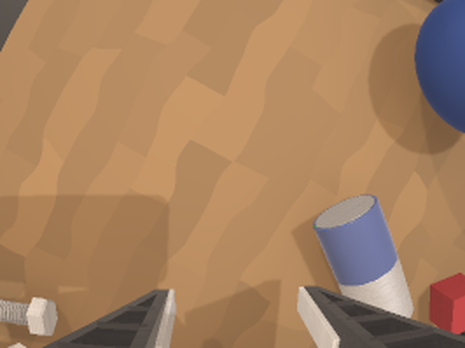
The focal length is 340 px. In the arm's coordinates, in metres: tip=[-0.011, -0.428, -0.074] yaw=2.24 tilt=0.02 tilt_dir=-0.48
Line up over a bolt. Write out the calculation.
Bolt: at (21, 313)
Spot straight below the gripper: (233, 276)
Error right in the image ~ -0.089 m
Error up in the image ~ -0.016 m
Image right, in the arm's axes = (cos(yaw), sin(yaw)) = (cos(2.24), sin(2.24)) = (-0.620, 0.784)
Image up, in the arm's axes = (-sin(yaw), cos(yaw)) = (-0.784, -0.620)
Move = error right * image right + error up * image up = -0.089 * (-0.620, 0.784) + (-0.016) * (-0.784, -0.620) = (0.068, -0.060) m
New position = tip + move = (-0.011, -0.428) + (0.068, -0.060) = (0.057, -0.488) m
Distance to move = sqrt(0.068**2 + (-0.060)**2) = 0.091 m
Lined up to begin with (within 0.02 m)? 0.091 >= 0.02, so no
